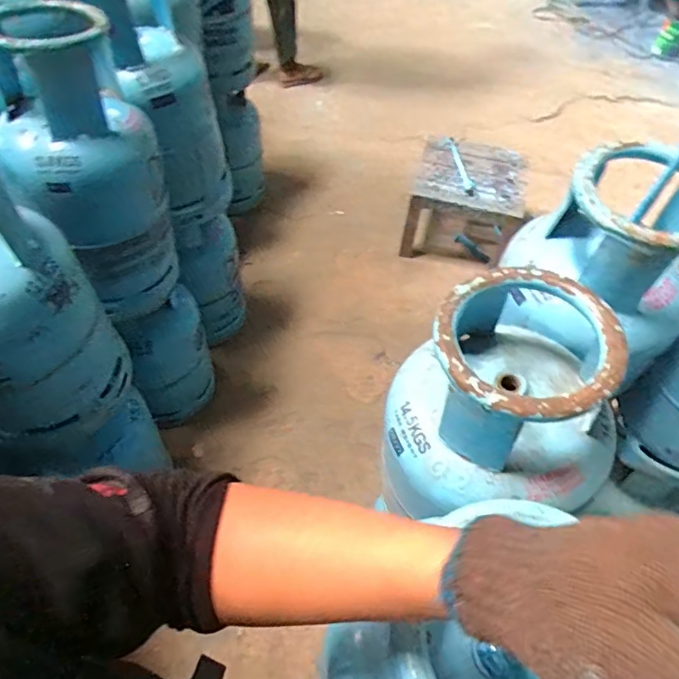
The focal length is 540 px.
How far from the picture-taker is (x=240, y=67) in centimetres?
191.9

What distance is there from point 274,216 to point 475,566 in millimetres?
2059

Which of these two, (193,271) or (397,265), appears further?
(397,265)

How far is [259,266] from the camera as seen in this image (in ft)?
6.746

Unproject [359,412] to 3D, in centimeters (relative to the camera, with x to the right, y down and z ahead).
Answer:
(6.6, 24.0, 177.7)

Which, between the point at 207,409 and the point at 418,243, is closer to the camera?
the point at 207,409

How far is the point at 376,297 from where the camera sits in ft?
6.683

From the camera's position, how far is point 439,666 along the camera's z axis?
50.4 centimetres

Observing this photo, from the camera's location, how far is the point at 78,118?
3.353 feet

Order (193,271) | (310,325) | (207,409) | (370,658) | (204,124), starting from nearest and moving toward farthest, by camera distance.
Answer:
(370,658) < (204,124) < (193,271) < (207,409) < (310,325)

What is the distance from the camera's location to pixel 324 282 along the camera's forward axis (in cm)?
206.8

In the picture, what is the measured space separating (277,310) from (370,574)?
67.64 inches

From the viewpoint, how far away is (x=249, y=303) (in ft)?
6.347

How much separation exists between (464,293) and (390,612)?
42.3cm

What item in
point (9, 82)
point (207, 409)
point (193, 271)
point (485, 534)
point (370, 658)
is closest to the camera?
point (485, 534)

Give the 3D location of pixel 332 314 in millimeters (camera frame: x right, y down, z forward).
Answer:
(-27, -92, 2006)

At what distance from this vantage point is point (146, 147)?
1.005 metres

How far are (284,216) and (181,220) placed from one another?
2.921ft

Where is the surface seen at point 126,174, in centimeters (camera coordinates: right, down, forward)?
(-38.6, -29.9, 99.0)

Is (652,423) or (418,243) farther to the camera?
(418,243)

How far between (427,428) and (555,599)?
1.561 feet

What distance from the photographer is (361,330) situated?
1.973 metres

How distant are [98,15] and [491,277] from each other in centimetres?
78.2
